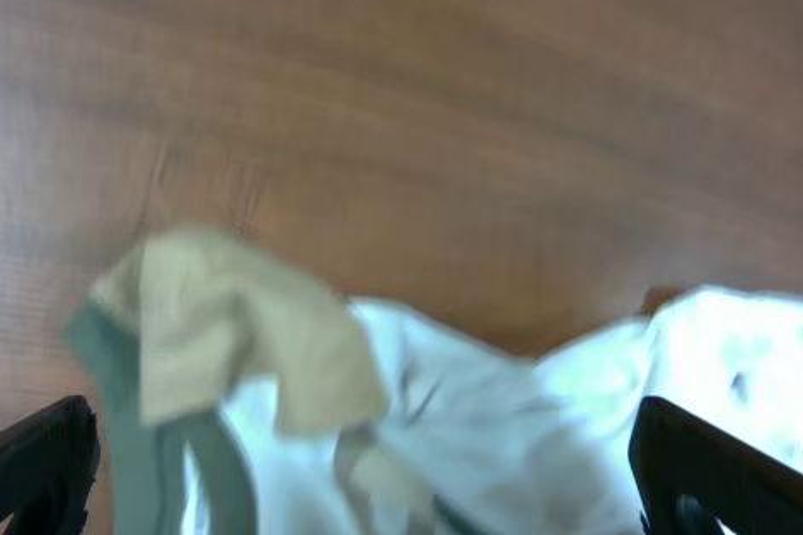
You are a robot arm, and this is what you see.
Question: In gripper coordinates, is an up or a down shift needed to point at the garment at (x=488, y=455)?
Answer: down

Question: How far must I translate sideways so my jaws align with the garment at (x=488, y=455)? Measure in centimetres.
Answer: 5.1 centimetres to the right

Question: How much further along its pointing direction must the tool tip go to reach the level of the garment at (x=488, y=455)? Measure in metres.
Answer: 0.095 metres

